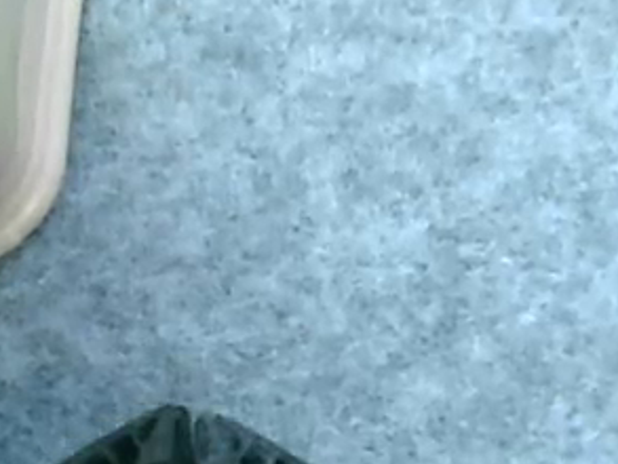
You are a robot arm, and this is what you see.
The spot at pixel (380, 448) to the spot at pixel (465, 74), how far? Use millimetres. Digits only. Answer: 62
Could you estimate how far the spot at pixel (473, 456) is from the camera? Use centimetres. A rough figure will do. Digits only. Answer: 14
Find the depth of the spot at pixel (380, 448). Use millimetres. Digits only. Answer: 144
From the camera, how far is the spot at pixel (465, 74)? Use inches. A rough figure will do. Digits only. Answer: 6
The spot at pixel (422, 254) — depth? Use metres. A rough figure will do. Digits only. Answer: 0.15
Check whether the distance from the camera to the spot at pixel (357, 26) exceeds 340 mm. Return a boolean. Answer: false
